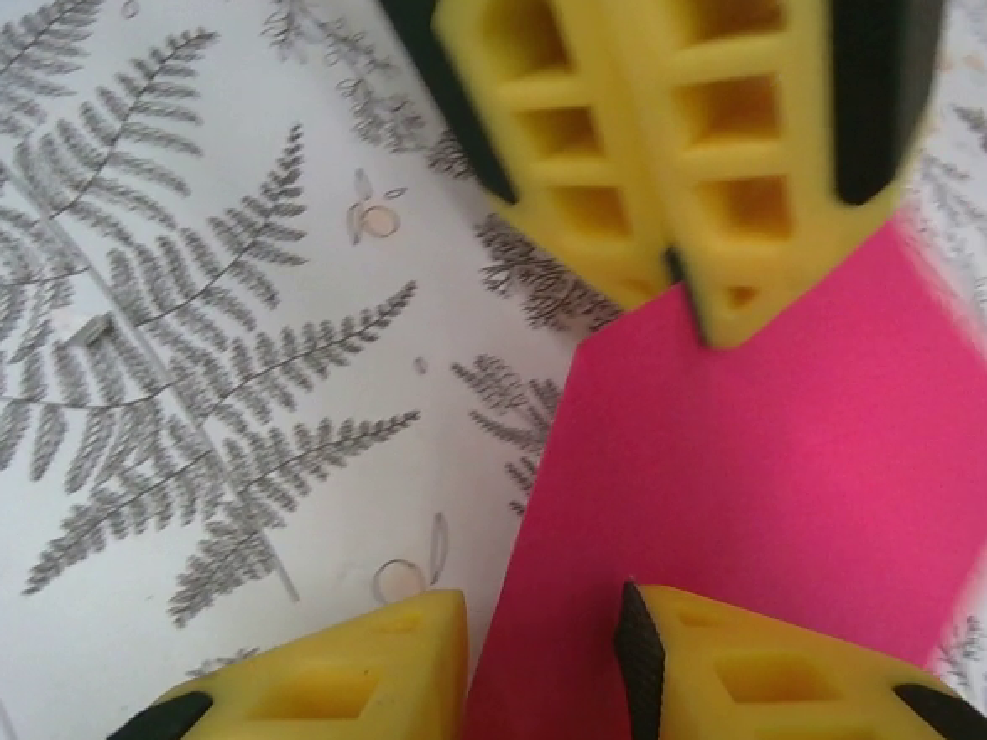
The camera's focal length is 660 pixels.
the pink paper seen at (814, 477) from gripper fingertips (inches) = 2
